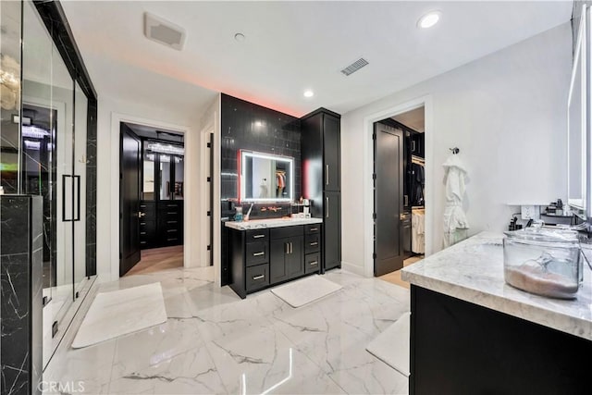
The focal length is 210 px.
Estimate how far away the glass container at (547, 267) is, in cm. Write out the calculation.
Edges: (503, 263), (581, 263)
Physical span ≈ 23.6 cm
Span in the image = 581 − 503 = 78 px
Depth = focal length × physical span / span in the image = 210 × 23.6 / 78 = 63.5 cm
